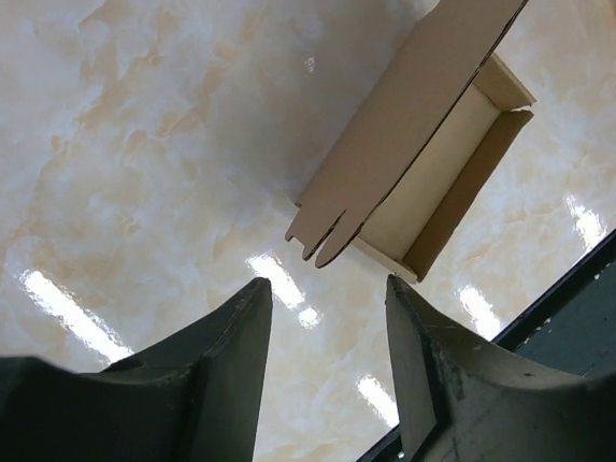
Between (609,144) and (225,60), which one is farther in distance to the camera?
(609,144)

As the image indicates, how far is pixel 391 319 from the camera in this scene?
0.131 meters

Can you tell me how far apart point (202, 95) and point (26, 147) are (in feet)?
0.288

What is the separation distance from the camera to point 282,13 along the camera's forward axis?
0.737 ft

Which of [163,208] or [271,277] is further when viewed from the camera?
[271,277]

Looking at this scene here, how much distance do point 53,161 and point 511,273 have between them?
0.292 meters

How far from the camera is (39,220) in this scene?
0.213m

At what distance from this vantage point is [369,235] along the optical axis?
0.261 meters

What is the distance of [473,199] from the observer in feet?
0.821

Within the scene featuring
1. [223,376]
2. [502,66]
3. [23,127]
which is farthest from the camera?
[502,66]

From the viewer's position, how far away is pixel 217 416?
8.0cm

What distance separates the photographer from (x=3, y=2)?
0.194 metres

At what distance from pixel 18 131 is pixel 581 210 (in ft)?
1.168

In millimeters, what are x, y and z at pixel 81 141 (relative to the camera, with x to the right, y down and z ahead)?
(-112, -44, 211)

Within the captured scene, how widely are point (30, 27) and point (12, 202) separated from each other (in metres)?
0.082

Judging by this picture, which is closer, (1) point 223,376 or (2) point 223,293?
(1) point 223,376

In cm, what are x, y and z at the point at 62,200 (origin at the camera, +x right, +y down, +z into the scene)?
(-12.3, -1.5, 21.4)

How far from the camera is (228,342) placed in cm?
8.9

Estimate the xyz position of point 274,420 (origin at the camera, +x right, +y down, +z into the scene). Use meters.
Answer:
(-0.021, 0.121, 0.267)

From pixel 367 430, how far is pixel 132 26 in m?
0.281

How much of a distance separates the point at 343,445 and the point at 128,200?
0.210 metres

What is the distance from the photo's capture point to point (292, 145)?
0.239m

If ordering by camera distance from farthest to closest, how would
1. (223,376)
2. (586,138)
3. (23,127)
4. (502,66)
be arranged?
(586,138)
(502,66)
(23,127)
(223,376)
